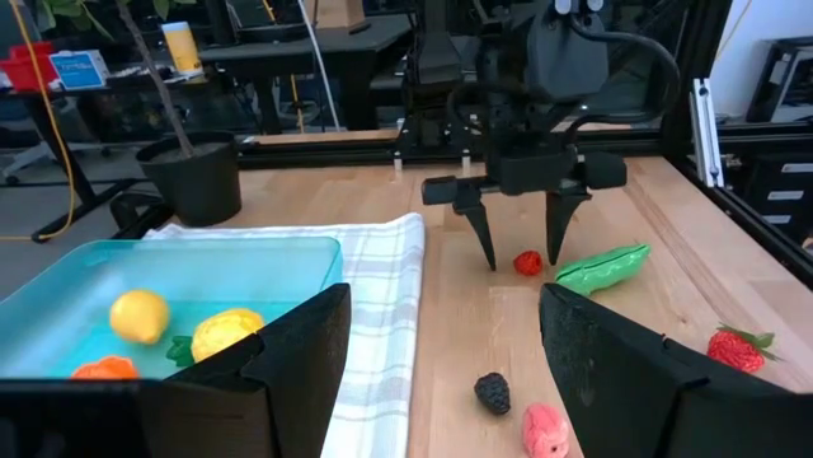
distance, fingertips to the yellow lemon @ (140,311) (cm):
33.0
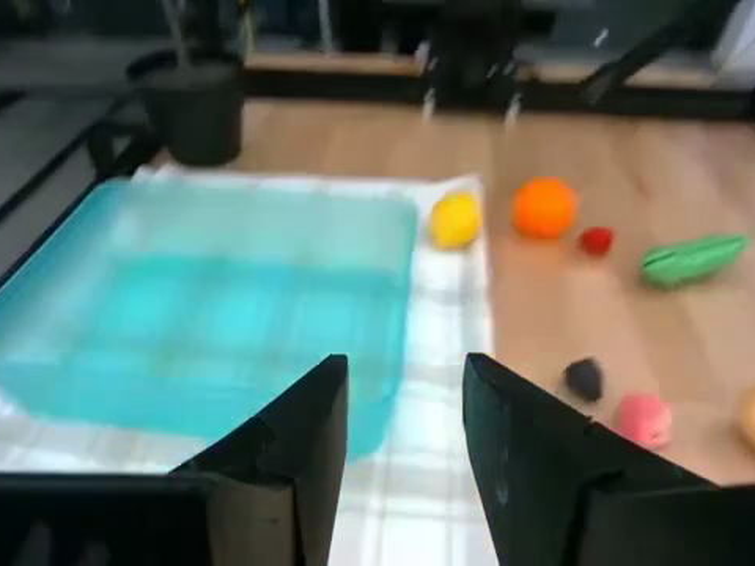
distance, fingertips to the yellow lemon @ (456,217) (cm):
33.3
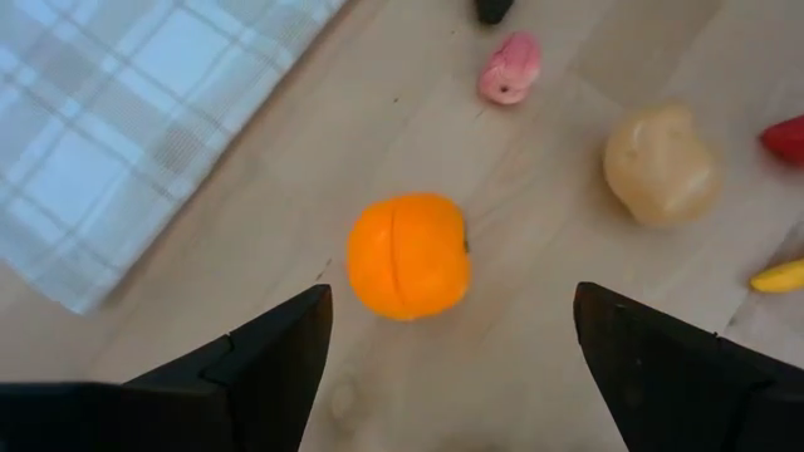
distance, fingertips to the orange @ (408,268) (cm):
4.0
